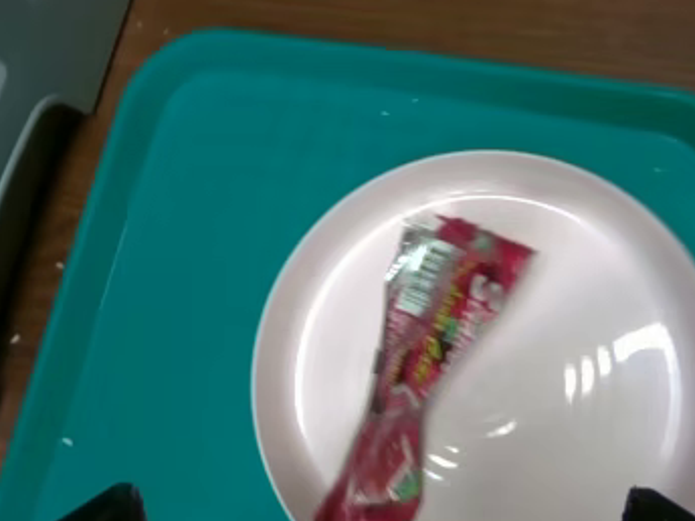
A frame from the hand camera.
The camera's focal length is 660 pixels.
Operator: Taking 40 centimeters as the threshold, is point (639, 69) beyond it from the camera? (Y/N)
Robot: N
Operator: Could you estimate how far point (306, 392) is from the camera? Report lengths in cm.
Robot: approximately 28.1 centimeters
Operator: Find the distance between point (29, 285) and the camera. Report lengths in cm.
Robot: approximately 35.4 centimeters
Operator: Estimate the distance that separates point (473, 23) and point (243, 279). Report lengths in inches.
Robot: approximately 6.4 inches
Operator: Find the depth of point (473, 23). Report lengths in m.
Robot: approximately 0.310 meters
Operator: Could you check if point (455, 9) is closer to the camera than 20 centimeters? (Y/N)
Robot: N
